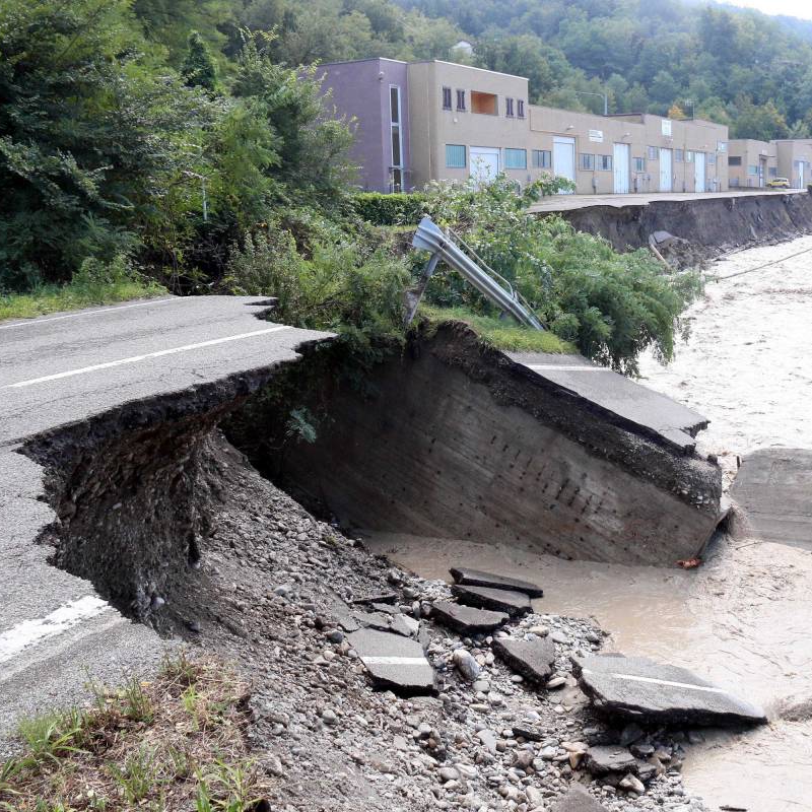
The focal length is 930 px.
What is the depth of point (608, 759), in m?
6.652
